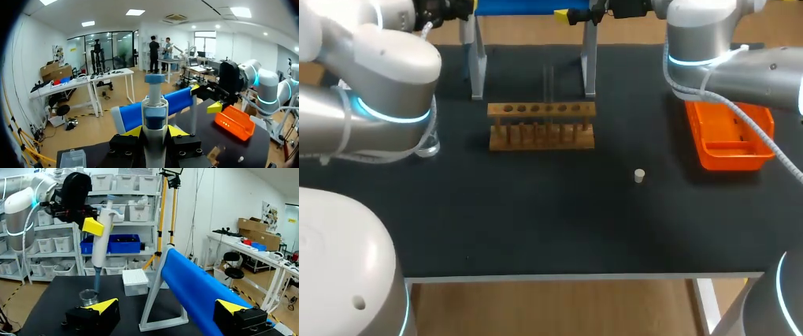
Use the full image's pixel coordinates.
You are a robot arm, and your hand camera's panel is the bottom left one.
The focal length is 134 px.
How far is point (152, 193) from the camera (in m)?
1.640
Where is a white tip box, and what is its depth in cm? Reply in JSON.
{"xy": [135, 281], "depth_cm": 54.0}
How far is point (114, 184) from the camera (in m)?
1.681
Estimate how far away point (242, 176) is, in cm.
262.1
